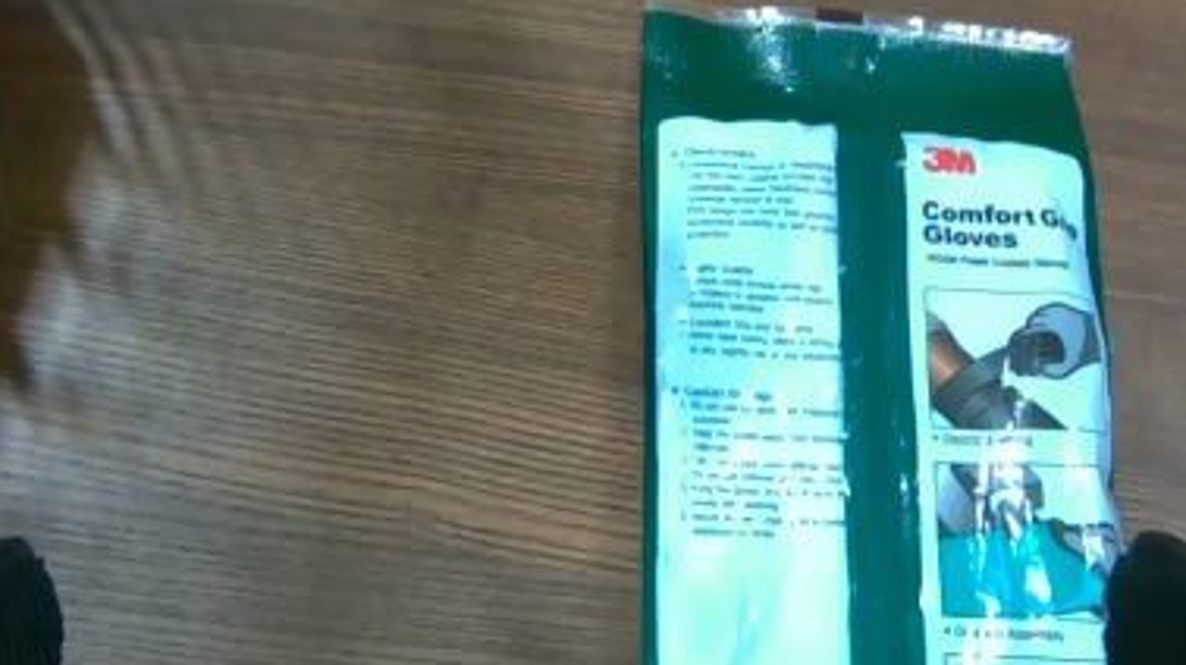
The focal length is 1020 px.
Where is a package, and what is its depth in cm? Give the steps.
Position in the image: (883, 541)
Edges: (651, 399), (1109, 399)
Size in pixels = 1109 - 651 = 458 px
Actual size: about 12.4 cm
Distance = focal length * actual size / size in pixels = 1020 * 12.4 / 458 = 27.6 cm
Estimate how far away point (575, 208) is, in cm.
29.4
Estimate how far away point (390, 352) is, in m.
0.274
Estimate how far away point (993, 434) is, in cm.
26.7
